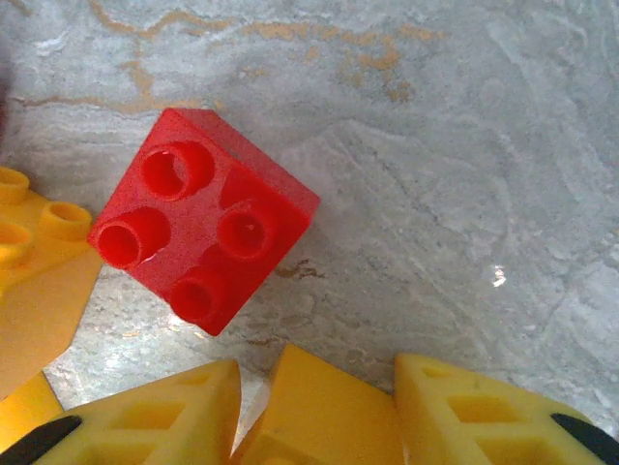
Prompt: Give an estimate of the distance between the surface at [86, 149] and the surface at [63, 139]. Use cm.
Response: 0.6 cm

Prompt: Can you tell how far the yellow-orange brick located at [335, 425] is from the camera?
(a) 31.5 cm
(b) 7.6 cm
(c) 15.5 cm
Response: b

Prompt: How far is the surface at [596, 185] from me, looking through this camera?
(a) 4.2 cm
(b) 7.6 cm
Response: b

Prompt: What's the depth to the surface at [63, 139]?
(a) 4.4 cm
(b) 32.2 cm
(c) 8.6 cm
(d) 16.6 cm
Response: c

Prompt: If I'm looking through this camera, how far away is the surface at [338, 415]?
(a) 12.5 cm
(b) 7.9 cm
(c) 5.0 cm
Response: b

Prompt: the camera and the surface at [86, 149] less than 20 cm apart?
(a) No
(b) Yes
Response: b

